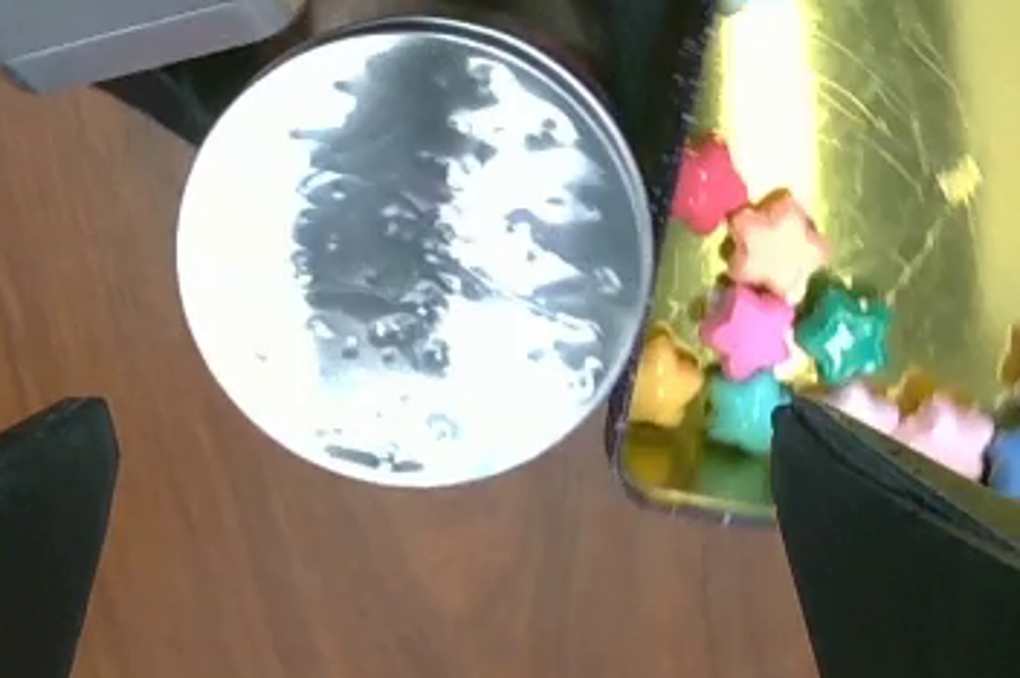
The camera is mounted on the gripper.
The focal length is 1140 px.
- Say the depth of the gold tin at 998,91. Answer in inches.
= 10.8
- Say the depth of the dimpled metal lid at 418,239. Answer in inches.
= 7.9
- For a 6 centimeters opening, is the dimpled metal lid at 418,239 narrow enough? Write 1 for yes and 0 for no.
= 0
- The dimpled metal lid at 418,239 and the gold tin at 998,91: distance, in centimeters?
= 16.0
